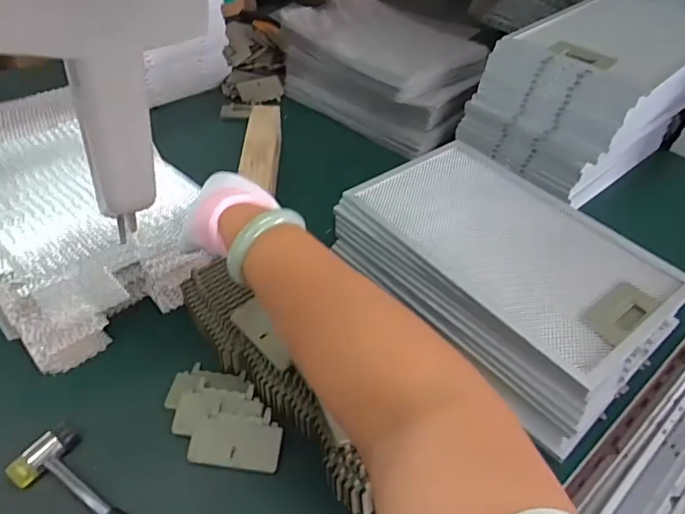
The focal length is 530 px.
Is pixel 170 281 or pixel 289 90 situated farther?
pixel 289 90

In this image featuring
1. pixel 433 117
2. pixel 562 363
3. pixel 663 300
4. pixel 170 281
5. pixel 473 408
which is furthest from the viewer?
pixel 433 117

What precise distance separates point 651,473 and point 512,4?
997mm

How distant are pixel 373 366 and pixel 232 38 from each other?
87.8 cm

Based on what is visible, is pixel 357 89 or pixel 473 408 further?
pixel 357 89

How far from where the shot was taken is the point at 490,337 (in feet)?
1.719

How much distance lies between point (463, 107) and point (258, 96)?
394 mm

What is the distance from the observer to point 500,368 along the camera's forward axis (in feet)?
1.737

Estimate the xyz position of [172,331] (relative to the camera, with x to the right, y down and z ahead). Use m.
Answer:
(-0.196, 0.085, 0.609)

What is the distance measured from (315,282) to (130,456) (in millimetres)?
277

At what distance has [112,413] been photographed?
0.536 meters

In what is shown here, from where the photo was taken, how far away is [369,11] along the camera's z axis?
39.96 inches

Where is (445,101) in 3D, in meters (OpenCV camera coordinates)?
(0.162, -0.243, 0.820)

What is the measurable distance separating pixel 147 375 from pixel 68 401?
0.259 feet

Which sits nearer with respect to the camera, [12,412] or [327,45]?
[12,412]

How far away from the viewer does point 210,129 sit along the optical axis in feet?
3.190

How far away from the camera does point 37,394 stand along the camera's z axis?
1.796 feet

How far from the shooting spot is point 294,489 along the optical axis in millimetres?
488

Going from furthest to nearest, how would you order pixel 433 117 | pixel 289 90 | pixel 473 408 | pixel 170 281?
pixel 289 90 > pixel 433 117 > pixel 170 281 > pixel 473 408

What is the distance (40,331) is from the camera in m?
0.527

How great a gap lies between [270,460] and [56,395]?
0.783ft

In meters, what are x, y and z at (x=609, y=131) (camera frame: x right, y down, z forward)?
(0.334, -0.157, 0.660)

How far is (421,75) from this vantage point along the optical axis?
793 mm
